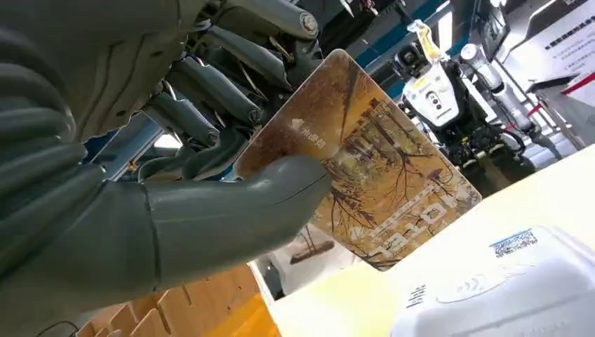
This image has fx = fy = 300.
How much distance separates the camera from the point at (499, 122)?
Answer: 1.7 m.
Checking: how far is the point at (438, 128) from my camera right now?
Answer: 1.8 m.
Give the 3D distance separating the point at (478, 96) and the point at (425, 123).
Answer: 0.3 m.
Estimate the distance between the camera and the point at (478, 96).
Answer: 1.8 m.
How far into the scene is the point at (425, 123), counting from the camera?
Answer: 1.9 m.
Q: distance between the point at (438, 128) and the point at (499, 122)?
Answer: 0.3 m.
